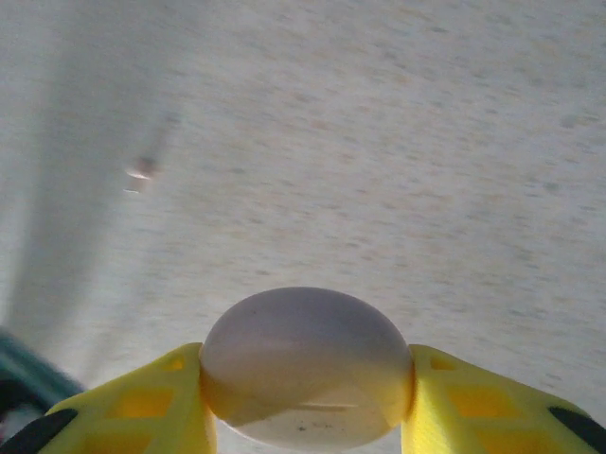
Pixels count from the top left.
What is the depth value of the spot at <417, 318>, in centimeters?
22.1 cm.
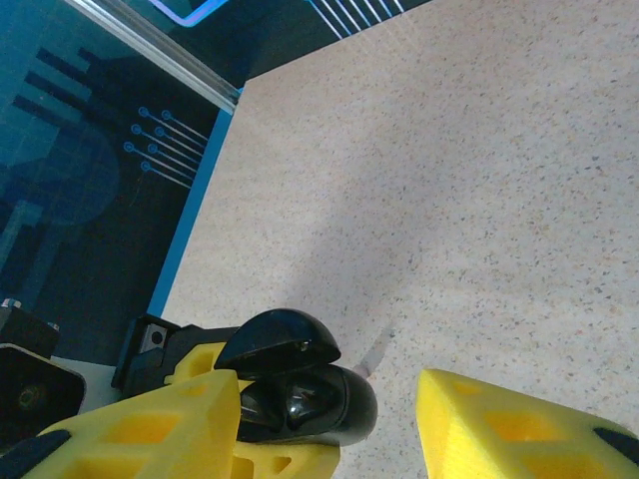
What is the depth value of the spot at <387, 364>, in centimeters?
35.9 cm.
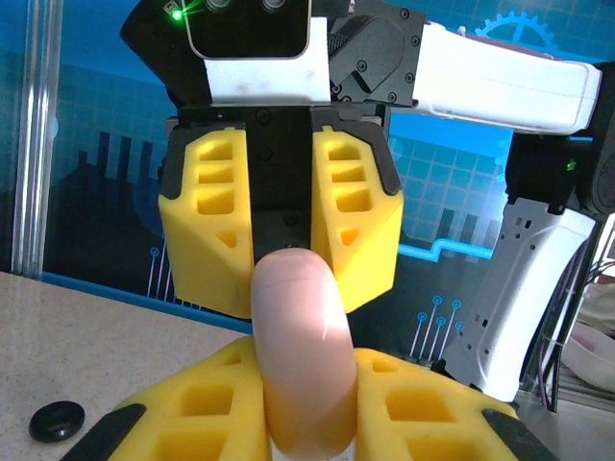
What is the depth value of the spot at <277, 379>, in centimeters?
6.9 cm.
